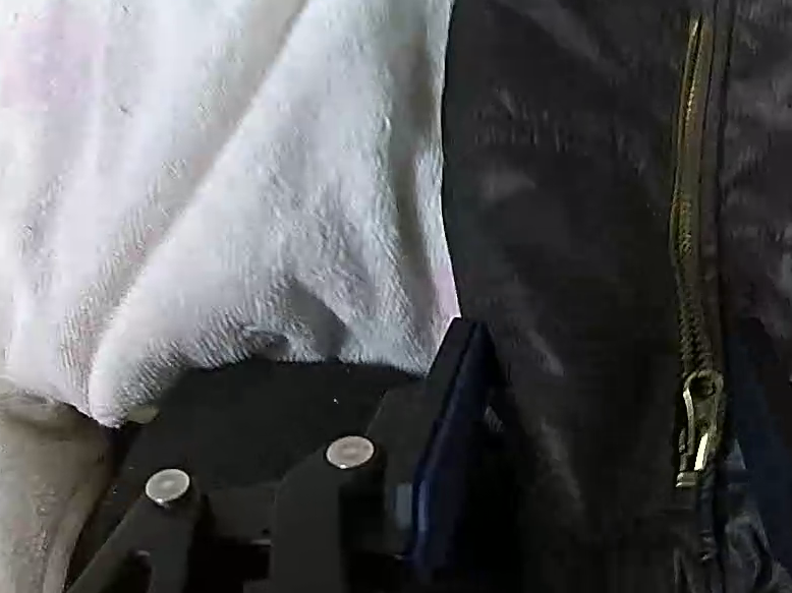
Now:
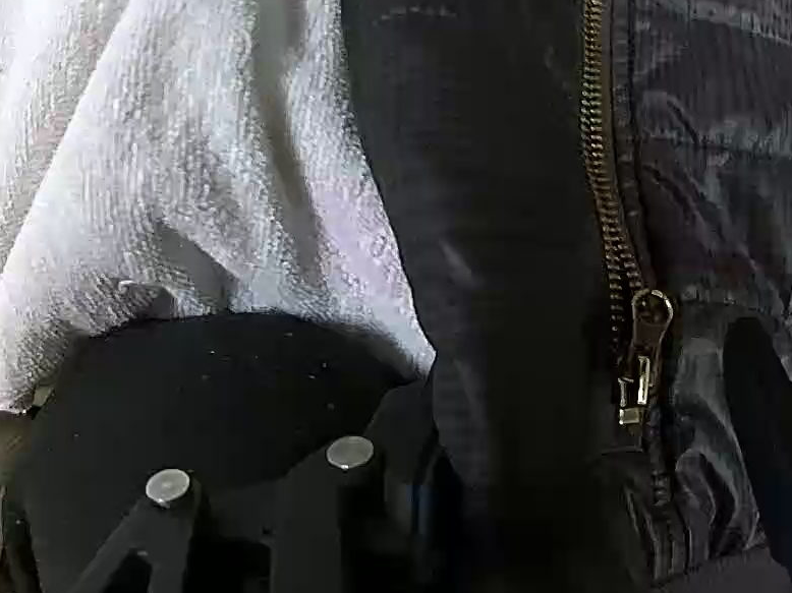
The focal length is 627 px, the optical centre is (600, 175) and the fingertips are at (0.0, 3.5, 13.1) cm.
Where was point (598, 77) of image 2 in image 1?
[689, 176]
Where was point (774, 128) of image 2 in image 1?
out of view
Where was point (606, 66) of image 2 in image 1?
[697, 166]
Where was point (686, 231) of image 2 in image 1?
[756, 319]
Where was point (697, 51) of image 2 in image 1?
[778, 155]
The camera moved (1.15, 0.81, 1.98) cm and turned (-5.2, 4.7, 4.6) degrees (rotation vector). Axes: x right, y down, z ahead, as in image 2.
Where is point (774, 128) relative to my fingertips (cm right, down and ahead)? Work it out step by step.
Same point in image 1: out of view, so can't triangulate
Estimated depth: about 17.5 cm
Right of the camera = (x - centre x) * depth / focal length = (774 - 600) * 17.5 / 627 = 4.9 cm
Down from the camera = (y - centre y) * depth / focal length = (128 - 175) * 17.5 / 627 = -1.3 cm
Offset = (right, down, depth) - fingertips = (4.9, -1.3, 17.5) - (0.0, 3.5, 13.1) = (4.9, -4.8, 4.4) cm
Would the fingertips close on that exact spot? no
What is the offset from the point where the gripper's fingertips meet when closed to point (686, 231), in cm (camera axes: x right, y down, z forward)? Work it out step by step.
Same point in image 1: (756, 319)
Lens distortion: too large to triangulate
Estimated depth: about 15.4 cm
Right of the camera = (x - centre x) * depth / focal length = (686 - 600) * 15.4 / 627 = 2.1 cm
Down from the camera = (y - centre y) * depth / focal length = (231 - 175) * 15.4 / 627 = 1.4 cm
Offset = (right, down, depth) - fingertips = (2.1, 1.4, 15.4) - (0.0, 3.5, 13.1) = (2.1, -2.1, 2.3) cm
Would the fingertips close on that exact spot? no
